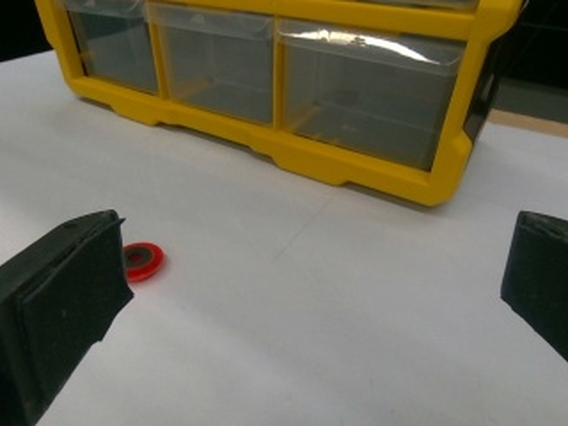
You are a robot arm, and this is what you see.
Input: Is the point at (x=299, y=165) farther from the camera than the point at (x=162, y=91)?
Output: nope
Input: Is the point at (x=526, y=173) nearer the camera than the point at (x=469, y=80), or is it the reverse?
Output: point at (x=469, y=80)
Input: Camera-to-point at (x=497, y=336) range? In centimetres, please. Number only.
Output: 18.1
